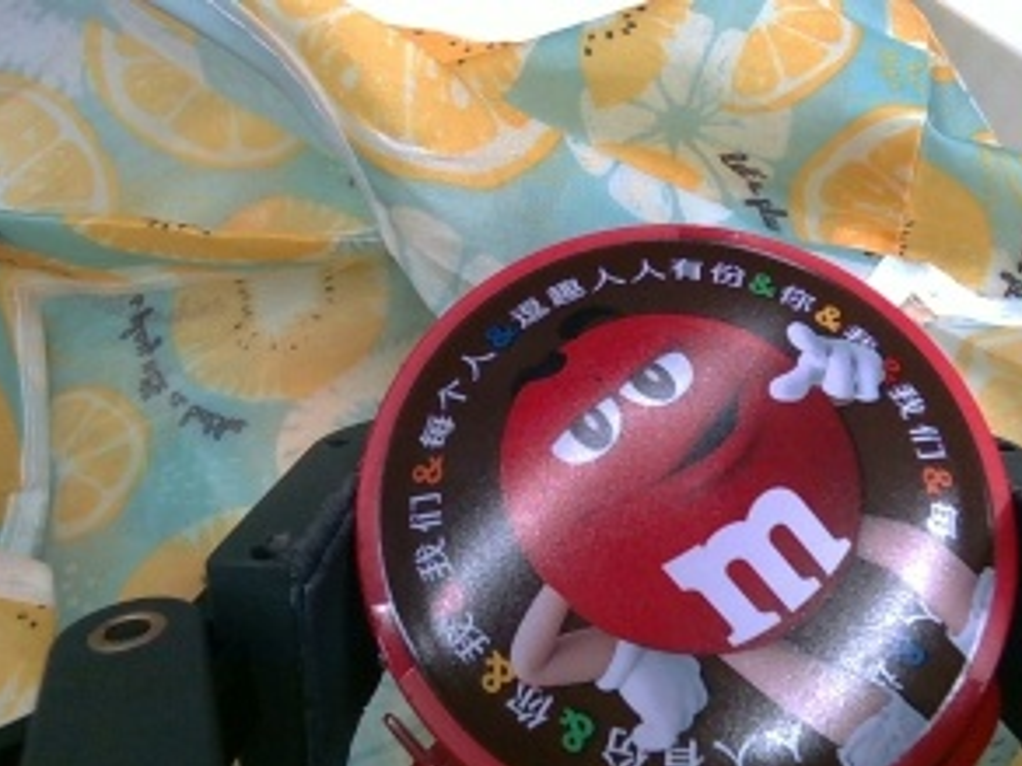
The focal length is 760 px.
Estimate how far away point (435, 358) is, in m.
0.076
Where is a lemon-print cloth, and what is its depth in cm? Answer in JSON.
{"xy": [187, 190], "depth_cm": 16.5}
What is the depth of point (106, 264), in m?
0.142
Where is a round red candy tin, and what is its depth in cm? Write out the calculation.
Position in the image: (687, 529)
Opposite edges: (358, 531), (1009, 531)
Span in pixels = 1009 − 358 = 651 px
Actual span ≈ 5.9 cm
Distance from the camera = focal length × actual span ÷ span in pixels = 760 × 5.9 ÷ 651 = 6.9 cm
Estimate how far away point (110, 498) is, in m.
0.149
